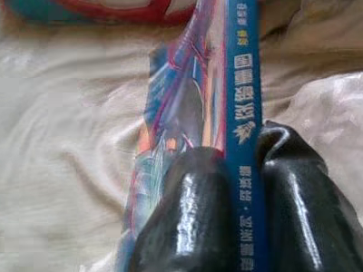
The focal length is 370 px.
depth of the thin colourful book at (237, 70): 94 millimeters.
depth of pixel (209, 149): 81 millimeters.
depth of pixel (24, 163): 617 millimeters.
